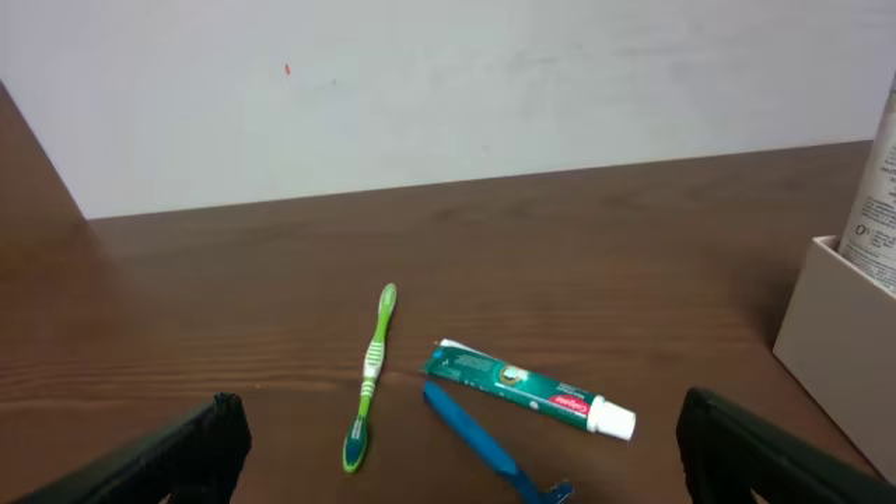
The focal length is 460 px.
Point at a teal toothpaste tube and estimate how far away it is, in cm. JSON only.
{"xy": [458, 363], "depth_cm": 31.6}
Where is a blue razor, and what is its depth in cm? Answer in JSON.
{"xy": [450, 410], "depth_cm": 28.1}
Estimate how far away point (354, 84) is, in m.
0.541
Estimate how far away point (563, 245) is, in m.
0.452
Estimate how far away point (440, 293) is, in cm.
40.8
